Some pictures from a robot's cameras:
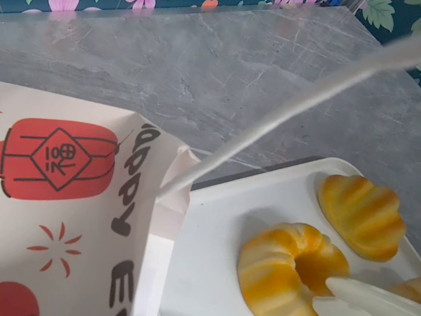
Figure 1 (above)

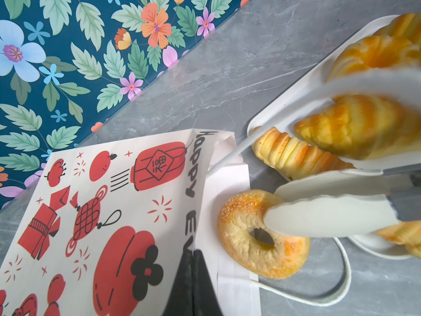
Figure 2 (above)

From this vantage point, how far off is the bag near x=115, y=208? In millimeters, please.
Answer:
Roughly 160 mm.
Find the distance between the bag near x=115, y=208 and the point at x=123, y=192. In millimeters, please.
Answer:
Roughly 16 mm.
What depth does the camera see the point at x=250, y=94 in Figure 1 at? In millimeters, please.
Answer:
Roughly 478 mm.
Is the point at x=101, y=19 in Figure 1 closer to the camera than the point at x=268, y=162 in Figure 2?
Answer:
Nope.
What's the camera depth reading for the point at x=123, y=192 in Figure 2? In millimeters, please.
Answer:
Roughly 167 mm.
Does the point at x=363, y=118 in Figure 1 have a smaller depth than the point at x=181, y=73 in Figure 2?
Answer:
Nope.
